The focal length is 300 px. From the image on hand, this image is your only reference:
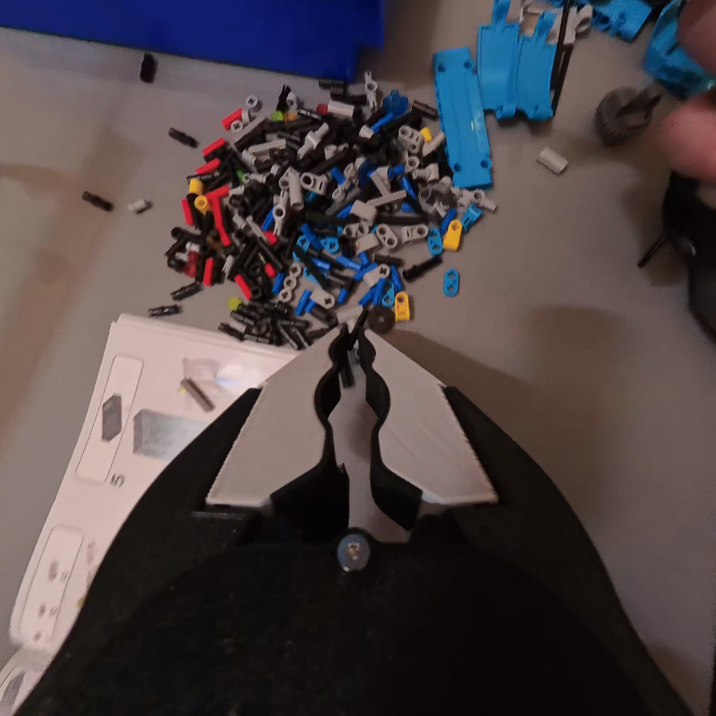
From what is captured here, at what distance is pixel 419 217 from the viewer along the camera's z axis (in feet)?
0.583

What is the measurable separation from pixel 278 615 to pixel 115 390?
185 mm

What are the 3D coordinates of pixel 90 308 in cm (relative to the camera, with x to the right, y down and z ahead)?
(-16.3, -3.0, 18.3)

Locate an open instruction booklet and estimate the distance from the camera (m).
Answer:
(155,387), 0.174 m

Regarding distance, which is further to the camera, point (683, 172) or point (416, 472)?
point (683, 172)

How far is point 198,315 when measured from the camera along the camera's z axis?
0.181 metres

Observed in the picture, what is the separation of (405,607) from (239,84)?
0.273 metres

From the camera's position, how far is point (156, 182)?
0.620 ft

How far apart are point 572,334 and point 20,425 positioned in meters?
0.328

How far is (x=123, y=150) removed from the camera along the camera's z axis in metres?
0.191

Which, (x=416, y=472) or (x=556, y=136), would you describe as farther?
(x=556, y=136)

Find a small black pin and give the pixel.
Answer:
(347, 374)

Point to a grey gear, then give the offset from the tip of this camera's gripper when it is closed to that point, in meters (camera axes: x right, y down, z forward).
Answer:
(624, 116), offset (0.149, -0.121, 0.016)

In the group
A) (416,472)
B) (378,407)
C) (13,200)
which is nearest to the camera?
(416,472)

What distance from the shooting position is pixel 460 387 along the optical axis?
17.3 cm

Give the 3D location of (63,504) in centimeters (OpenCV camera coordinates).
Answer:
(-16.0, 8.0, 16.3)

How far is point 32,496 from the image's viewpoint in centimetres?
17.3

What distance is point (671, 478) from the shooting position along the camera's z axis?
0.543 ft

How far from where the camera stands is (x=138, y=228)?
18.7cm

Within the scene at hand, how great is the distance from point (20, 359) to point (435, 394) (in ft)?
0.800
